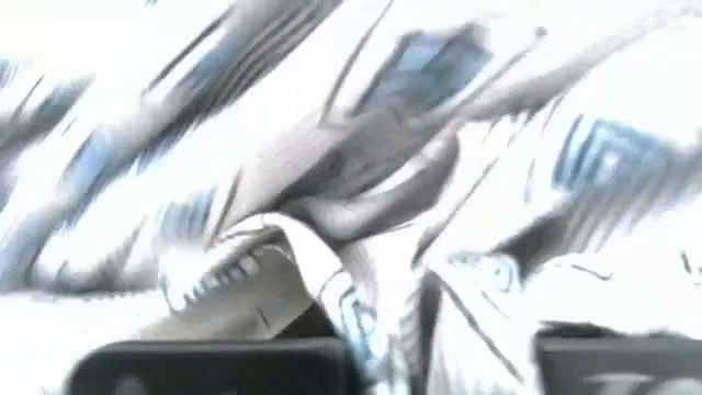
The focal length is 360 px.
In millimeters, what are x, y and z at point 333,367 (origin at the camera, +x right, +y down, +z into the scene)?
(-2, 17, 36)

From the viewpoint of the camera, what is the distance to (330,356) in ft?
0.115

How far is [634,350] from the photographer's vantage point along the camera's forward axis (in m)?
0.035

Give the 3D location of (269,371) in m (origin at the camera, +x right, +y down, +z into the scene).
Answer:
(-0.008, 0.017, 0.036)

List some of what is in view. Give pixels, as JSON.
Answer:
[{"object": "cloth", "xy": [357, 302]}]

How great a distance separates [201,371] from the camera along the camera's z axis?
3.6cm

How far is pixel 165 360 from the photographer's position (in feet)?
0.115

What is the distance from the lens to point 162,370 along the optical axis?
36 mm

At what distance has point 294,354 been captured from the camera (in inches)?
1.38

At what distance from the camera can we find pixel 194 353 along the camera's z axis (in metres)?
0.035

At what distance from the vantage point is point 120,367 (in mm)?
35
